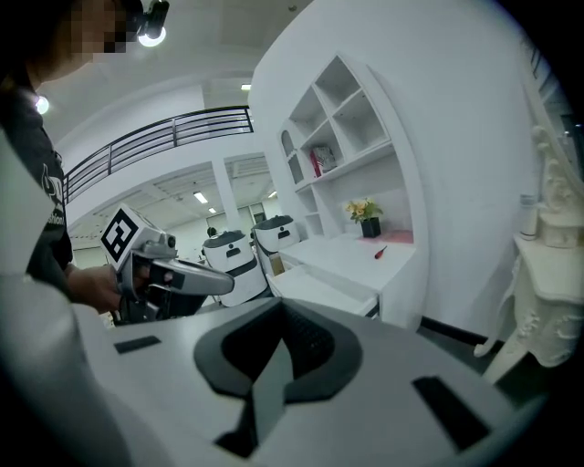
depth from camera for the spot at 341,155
1017mm.
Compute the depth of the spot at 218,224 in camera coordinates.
4538mm.
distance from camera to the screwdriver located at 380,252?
616mm.
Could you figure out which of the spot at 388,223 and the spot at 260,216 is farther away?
The spot at 260,216.
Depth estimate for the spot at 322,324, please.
68mm.
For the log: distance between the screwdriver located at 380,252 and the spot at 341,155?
856mm.
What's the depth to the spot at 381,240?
754mm.
